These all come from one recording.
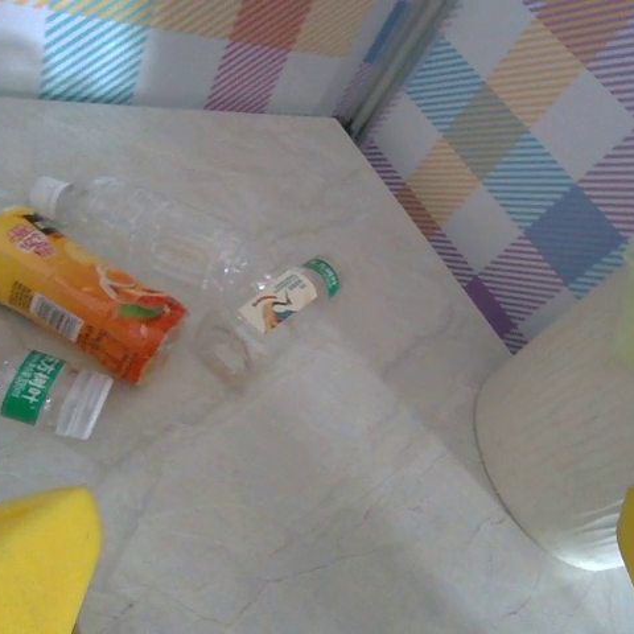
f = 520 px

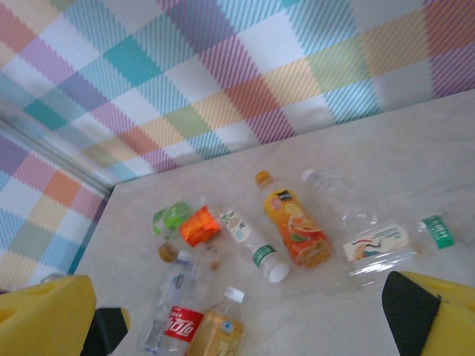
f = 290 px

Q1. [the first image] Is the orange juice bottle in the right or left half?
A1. left

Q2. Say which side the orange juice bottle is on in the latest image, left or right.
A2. right

